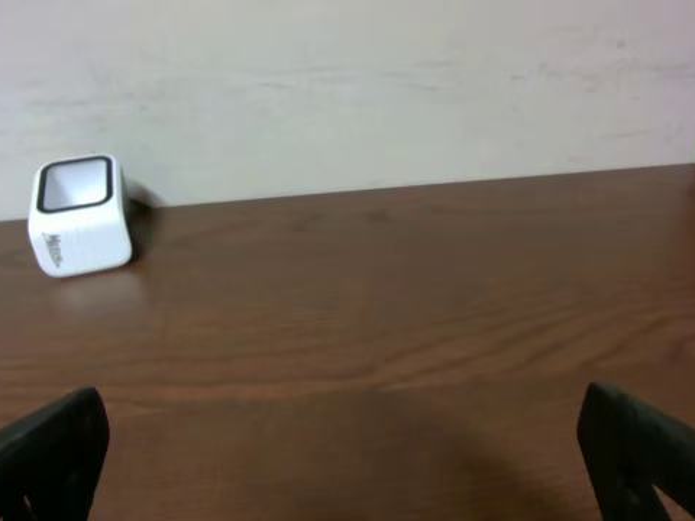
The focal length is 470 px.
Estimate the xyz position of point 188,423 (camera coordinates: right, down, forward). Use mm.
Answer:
(-102, 105, 299)

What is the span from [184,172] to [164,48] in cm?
14.3

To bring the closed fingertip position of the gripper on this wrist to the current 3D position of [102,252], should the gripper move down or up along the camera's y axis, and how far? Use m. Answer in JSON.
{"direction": "up", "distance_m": 0.042}

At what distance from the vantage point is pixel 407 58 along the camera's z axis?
1.733ft

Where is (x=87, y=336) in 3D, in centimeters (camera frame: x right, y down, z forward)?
(-21.5, 6.3, 38.1)

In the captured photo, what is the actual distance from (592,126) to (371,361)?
0.448 meters

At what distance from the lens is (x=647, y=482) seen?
0.266ft

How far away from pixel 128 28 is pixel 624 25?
0.547 metres

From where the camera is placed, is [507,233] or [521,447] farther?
[507,233]

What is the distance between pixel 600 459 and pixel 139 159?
0.583 meters

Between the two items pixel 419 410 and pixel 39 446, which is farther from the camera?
pixel 419 410

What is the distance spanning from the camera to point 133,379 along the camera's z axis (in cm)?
33.5

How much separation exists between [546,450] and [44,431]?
26.6cm

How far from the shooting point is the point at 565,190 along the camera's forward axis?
0.573 m

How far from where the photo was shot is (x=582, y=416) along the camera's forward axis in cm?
9.7

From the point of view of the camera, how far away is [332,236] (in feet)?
1.648

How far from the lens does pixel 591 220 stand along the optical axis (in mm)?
505

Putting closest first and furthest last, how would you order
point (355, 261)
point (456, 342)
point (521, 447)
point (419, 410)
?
point (521, 447), point (419, 410), point (456, 342), point (355, 261)

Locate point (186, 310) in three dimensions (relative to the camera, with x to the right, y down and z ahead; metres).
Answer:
(-0.140, 0.043, 0.403)

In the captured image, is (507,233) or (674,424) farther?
(507,233)

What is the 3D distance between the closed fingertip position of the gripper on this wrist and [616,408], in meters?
0.053

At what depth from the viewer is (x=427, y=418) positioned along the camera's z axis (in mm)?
294

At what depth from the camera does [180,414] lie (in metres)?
0.305

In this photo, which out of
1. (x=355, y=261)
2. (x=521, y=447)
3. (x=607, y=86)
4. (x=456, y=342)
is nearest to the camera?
(x=521, y=447)

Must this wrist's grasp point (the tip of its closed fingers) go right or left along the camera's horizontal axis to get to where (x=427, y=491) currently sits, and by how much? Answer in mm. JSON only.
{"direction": "right", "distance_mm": 46}

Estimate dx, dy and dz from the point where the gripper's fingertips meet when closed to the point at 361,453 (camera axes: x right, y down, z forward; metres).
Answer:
(0.011, 0.078, 0.179)

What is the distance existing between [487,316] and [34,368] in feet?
1.159
